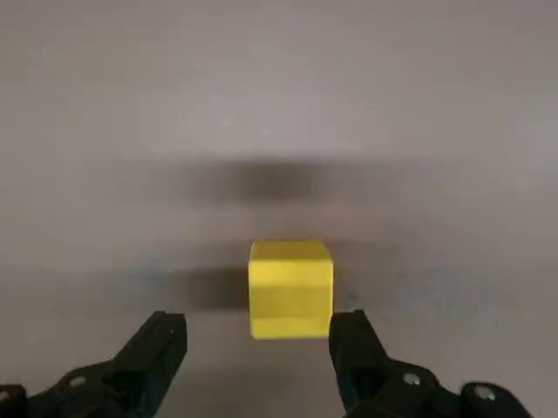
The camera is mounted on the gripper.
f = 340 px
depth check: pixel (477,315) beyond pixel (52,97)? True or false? true
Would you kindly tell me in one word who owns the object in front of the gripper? Unknown
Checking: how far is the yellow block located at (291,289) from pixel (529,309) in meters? 0.200
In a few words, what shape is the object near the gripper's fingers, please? Roughly a cube
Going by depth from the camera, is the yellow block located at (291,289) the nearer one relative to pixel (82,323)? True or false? true
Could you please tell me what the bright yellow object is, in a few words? A yellow block
